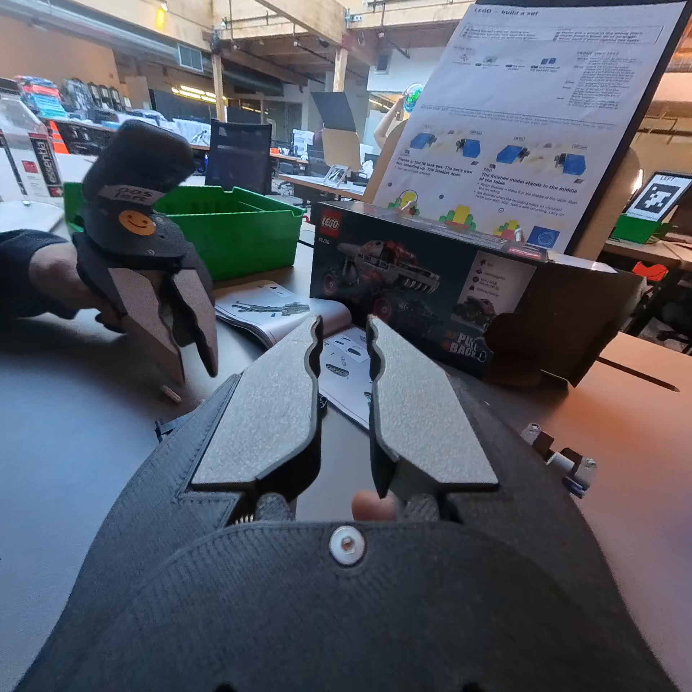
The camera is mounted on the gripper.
pixel [595, 32] vs pixel [27, 34] farther ... pixel [27, 34]
depth gap pixel [199, 360] vs pixel [92, 237] ... 8 cm
distance from camera to pixel [210, 160] ... 167 cm
sensor-to-pixel [259, 315] distance ... 35 cm
est. distance pixel [210, 160] to pixel [595, 32] ... 181 cm
lens-to-pixel [676, 159] distance ... 447 cm
